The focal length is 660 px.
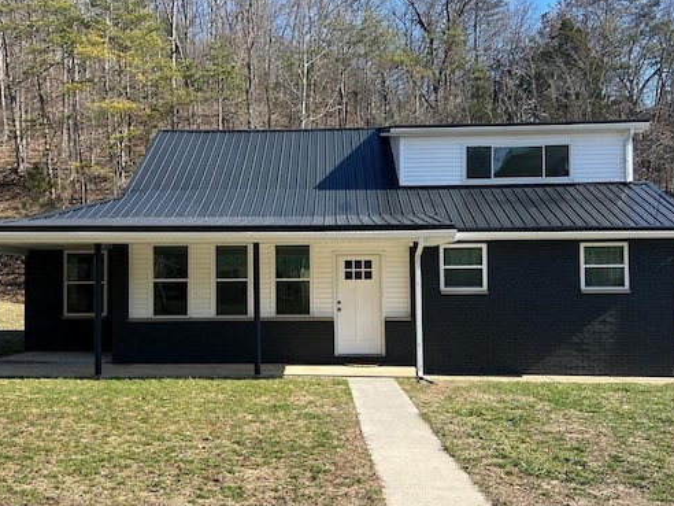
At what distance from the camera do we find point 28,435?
22.1 ft

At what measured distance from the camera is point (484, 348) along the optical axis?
40.2 feet

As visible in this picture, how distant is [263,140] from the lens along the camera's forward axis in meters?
16.3

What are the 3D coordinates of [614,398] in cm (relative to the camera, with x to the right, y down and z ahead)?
(395, 208, 952)

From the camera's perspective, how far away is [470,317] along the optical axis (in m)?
12.3

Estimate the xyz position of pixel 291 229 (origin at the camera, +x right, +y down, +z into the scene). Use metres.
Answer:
(-0.76, -0.38, 10.71)

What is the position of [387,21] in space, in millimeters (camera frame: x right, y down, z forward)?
(2381, -11164, 32286)

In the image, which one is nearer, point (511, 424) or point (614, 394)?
point (511, 424)

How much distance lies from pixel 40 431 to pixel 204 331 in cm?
556

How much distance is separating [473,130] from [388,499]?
34.7 ft

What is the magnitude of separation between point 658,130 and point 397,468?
99.8 feet

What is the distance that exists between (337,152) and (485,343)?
6062mm

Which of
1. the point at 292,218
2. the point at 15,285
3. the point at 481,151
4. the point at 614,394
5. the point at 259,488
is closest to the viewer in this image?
the point at 259,488

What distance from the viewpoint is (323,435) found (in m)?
7.06

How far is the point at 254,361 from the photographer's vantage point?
473 inches

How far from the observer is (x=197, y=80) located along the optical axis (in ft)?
97.8

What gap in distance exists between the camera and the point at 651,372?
1226 centimetres

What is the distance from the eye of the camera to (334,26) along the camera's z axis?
31.4 metres

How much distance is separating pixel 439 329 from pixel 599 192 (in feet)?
15.7

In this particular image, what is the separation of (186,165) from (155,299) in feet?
13.0

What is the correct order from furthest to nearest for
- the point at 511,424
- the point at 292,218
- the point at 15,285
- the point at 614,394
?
1. the point at 15,285
2. the point at 292,218
3. the point at 614,394
4. the point at 511,424

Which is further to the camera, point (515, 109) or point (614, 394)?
point (515, 109)
